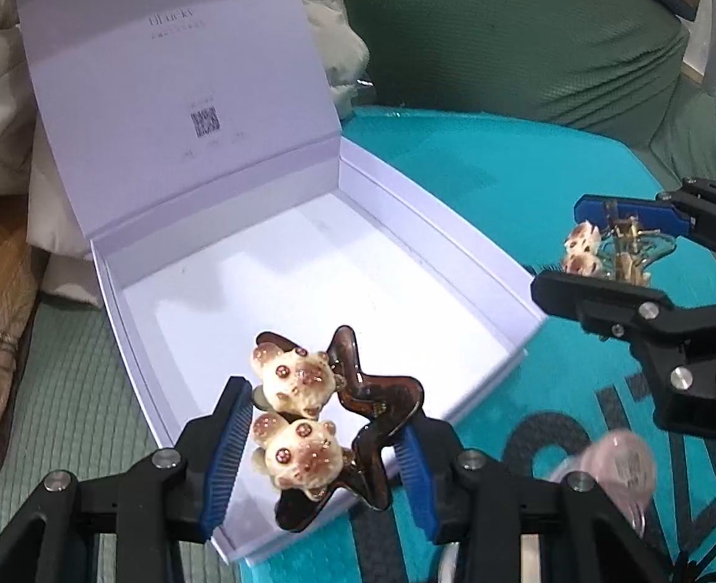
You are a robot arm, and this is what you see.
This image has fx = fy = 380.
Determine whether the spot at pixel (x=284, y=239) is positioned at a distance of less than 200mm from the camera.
nope
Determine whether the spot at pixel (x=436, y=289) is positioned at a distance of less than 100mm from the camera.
nope
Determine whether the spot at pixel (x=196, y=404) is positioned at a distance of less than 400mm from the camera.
yep
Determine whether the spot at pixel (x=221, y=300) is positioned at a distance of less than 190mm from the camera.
nope
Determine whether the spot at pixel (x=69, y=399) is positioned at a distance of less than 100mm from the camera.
nope
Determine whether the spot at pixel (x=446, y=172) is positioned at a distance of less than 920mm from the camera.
yep
